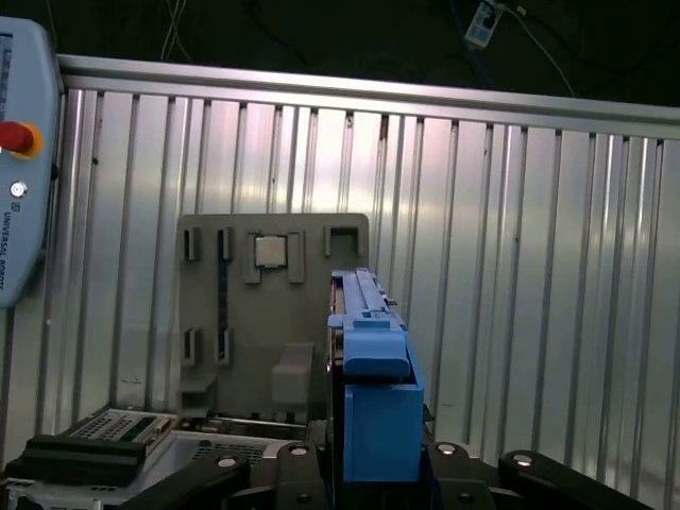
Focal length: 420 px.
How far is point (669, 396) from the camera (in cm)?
48.2
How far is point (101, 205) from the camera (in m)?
0.47
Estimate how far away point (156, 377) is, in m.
0.47
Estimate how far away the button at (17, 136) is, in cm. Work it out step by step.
Real size ≈ 3.0 cm
Edges: (17, 122), (17, 153)
Size in the image = 153 - 122 = 31 px
Distance from the camera = focal length * real size / size in the image = 420 * 3.0 / 31 = 40.6 cm
